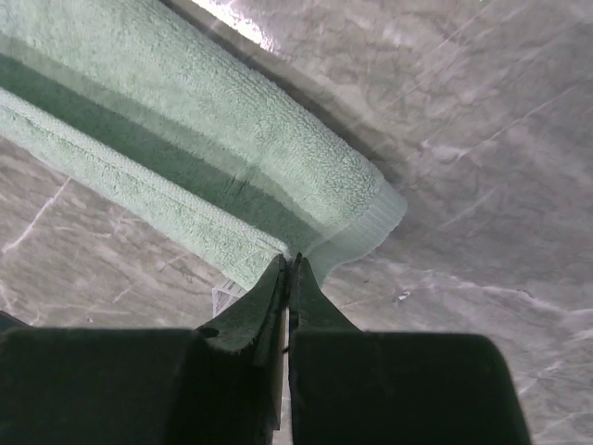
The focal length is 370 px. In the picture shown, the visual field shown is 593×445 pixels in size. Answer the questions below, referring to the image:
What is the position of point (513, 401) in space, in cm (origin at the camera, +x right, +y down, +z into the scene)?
(1.8, 1.5, 3.0)

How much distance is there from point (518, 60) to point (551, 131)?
2.9cm

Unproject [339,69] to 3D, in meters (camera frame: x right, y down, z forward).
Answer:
(0.013, -0.056, 0.136)

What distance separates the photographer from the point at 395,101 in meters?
0.137

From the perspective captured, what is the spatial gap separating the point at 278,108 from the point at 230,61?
0.026 meters

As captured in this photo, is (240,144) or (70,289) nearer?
(240,144)

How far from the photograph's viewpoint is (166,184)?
175 mm

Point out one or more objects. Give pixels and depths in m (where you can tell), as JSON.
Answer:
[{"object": "towel", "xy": [185, 139], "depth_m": 0.170}, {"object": "white label", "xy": [227, 298]}]

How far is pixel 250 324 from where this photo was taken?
3.16 inches

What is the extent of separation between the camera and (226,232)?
180 mm

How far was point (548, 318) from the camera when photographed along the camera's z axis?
0.584ft

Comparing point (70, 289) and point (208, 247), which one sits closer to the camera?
point (208, 247)

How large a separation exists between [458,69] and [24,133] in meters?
0.209

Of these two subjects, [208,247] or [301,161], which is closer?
[301,161]

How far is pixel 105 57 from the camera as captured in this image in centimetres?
15.8

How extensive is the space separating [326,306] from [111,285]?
22.7cm

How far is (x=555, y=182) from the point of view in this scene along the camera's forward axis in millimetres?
139

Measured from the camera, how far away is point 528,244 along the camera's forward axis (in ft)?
0.515
